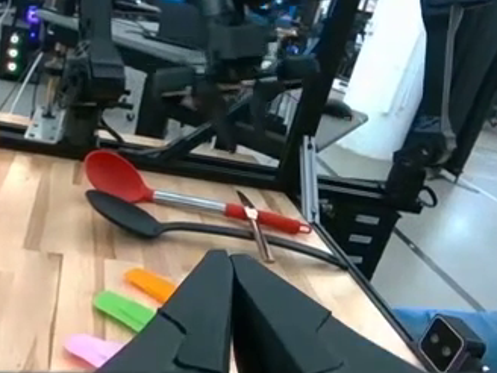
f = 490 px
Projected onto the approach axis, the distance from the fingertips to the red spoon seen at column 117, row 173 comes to 42.0 centimetres.
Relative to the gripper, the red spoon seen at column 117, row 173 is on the left.
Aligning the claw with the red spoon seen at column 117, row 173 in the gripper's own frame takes 8.6 centimetres left and 11.7 centimetres down.
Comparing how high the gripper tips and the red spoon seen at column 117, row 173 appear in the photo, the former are lower.
